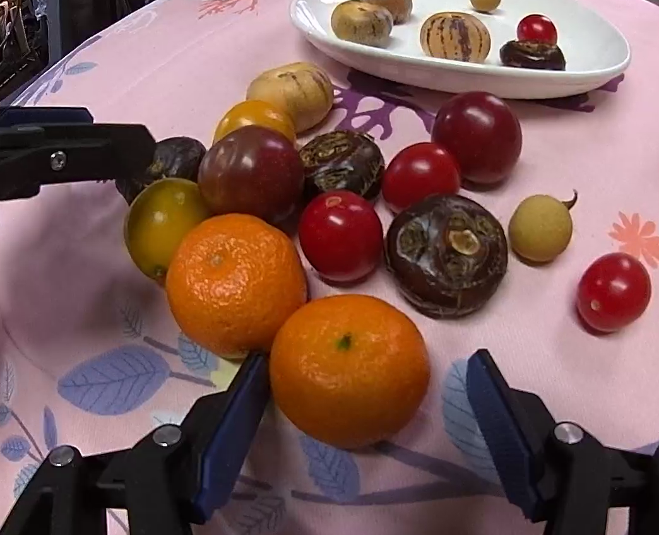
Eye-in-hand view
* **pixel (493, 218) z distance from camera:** 12.8 cm
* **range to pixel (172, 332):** 14.3 cm
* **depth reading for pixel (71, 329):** 14.8 cm
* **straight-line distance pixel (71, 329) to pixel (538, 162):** 23.6 cm
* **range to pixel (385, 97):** 20.6 cm
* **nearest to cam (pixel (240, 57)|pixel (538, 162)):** pixel (538, 162)
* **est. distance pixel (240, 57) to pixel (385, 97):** 13.3 cm
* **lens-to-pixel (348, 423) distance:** 9.1 cm
